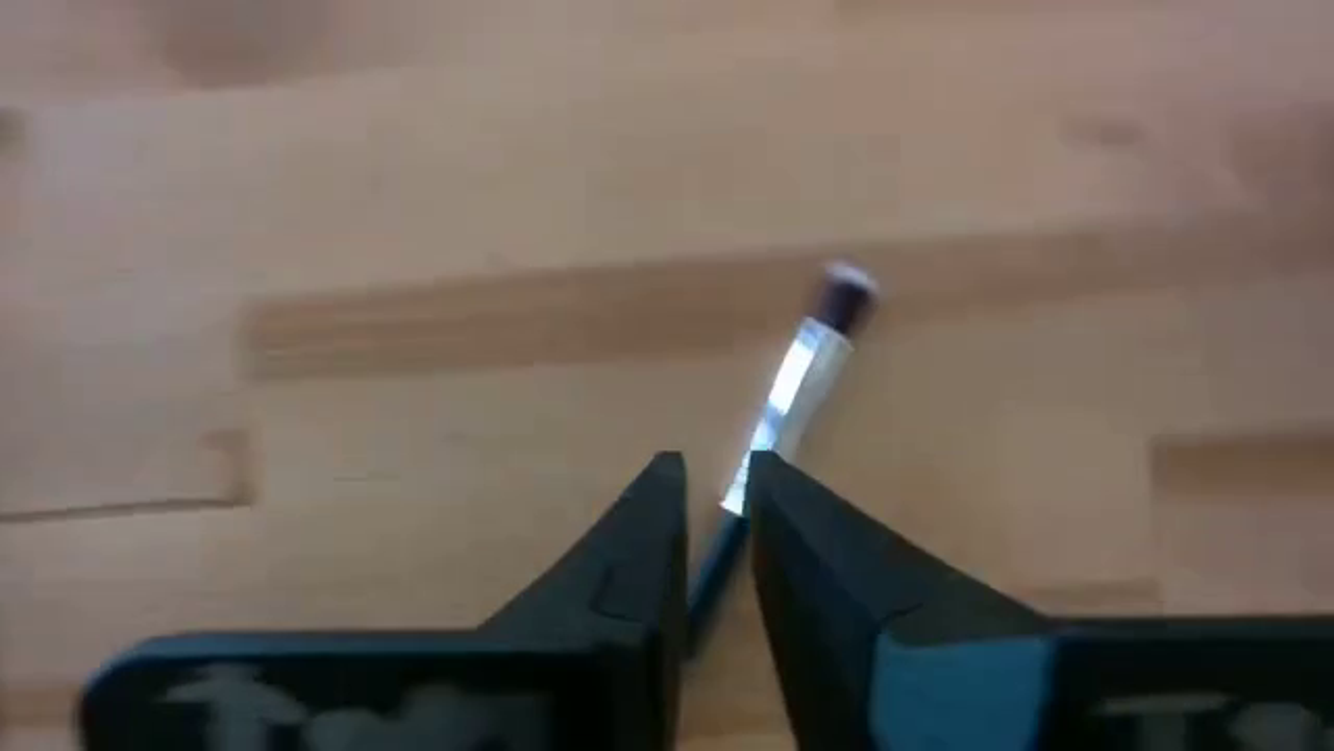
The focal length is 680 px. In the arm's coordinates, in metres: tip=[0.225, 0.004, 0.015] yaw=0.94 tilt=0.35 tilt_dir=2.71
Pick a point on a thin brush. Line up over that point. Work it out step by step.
Thin brush: at (803, 386)
Spot straight below the gripper: (724, 458)
Offset right in the image ≈ 0.016 m
Offset up in the image ≈ 0.014 m
Image right, in the arm's axes = (cos(yaw), sin(yaw)) = (cos(0.94), sin(0.94)) = (0.590, 0.808)
Image up, in the arm's axes = (-sin(yaw), cos(yaw)) = (-0.808, 0.590)
Move = offset right * image right + offset up * image up = 0.016 * (0.590, 0.808) + 0.014 * (-0.808, 0.590) = (-0.002, 0.021) m
Target = tip + move = (0.225, 0.004) + (-0.002, 0.021) = (0.223, 0.025) m
Distance to move = sqrt((-0.002)^2 + 0.021^2) = 0.021 m
Already lined up (within 0.02 m)? 0.021 >= 0.02, so no
